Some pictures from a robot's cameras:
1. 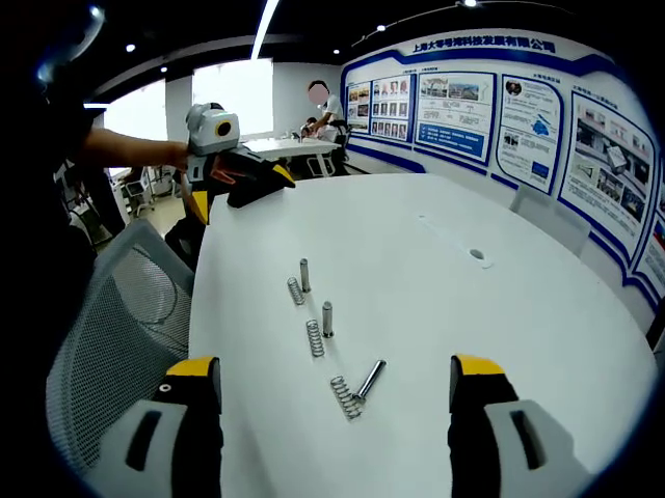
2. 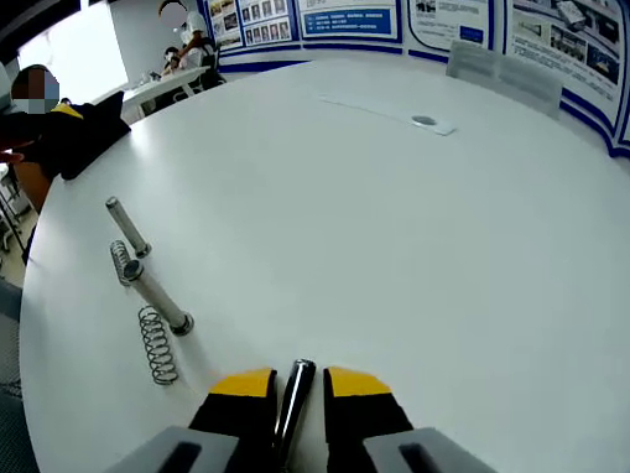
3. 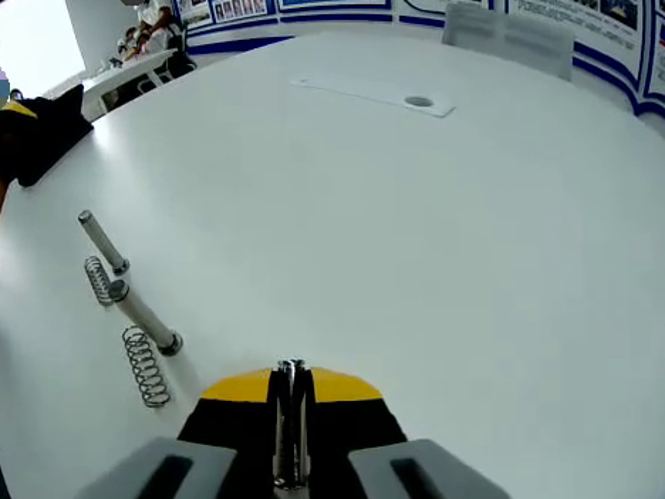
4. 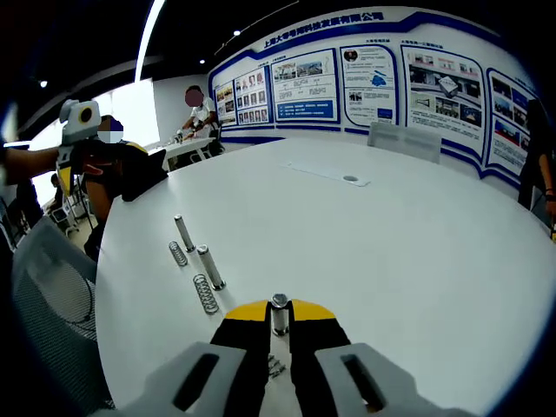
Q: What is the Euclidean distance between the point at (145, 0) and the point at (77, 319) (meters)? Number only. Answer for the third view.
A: 2.71
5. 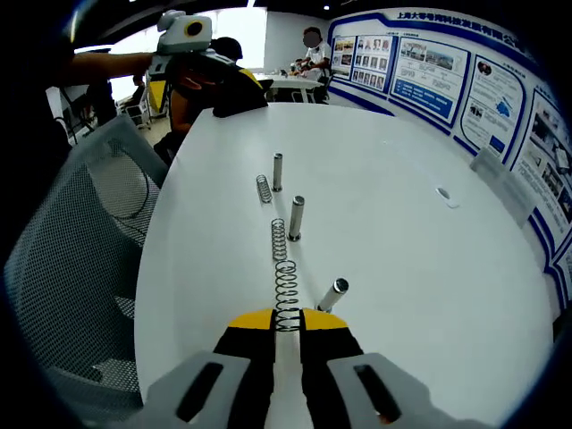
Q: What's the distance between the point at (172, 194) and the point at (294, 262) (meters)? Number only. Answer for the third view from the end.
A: 0.16
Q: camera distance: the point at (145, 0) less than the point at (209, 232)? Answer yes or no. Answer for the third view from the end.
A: no
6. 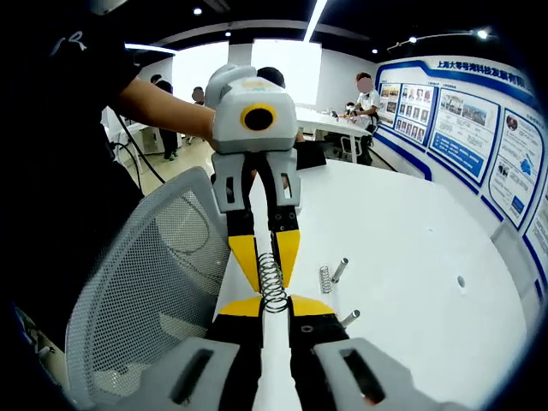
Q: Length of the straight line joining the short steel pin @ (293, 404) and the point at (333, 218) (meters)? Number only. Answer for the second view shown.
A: 0.14
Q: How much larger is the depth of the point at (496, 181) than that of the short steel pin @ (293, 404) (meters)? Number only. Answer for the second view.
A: 0.13
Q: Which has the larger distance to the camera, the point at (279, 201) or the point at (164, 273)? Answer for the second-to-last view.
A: point at (279, 201)
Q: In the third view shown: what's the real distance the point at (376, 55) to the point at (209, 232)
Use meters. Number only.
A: 0.60
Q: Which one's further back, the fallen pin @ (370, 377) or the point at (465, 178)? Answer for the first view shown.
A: point at (465, 178)
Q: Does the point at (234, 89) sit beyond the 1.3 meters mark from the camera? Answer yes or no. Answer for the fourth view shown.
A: yes
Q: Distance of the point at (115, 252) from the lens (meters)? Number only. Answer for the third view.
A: 0.18
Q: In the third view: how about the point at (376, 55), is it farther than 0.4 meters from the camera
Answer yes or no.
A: yes
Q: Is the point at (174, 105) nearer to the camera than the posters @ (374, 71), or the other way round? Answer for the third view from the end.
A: posters @ (374, 71)
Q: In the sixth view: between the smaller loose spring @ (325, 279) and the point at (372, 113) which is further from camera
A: point at (372, 113)
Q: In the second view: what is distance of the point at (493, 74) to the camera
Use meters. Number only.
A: 0.59
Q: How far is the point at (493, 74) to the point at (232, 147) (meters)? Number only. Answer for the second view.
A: 0.87
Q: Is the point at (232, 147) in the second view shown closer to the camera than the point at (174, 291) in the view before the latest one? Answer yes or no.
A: no
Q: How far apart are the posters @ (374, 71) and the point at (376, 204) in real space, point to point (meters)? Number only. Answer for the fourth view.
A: 2.04
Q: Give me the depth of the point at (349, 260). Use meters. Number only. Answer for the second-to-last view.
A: 0.21
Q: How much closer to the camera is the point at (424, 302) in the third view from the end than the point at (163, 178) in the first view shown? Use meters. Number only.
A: 3.12
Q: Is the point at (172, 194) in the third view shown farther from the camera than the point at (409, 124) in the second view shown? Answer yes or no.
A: no
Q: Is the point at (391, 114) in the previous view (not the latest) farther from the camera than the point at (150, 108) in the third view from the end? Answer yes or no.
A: no
